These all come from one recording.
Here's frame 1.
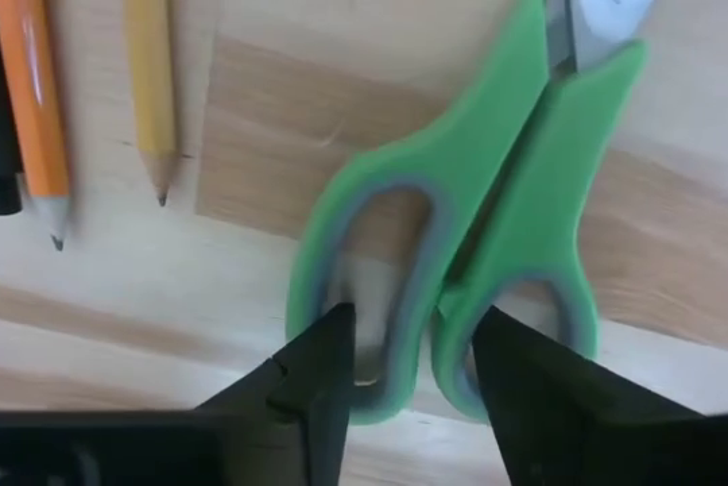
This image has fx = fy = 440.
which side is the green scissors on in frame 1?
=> Right.
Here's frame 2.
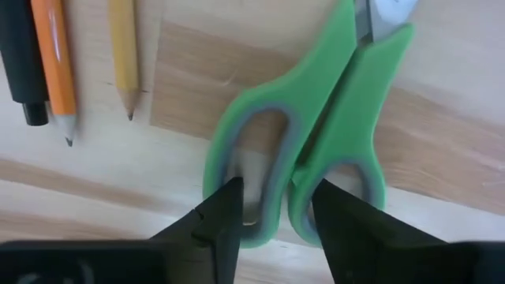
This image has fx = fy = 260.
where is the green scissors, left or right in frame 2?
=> Right.
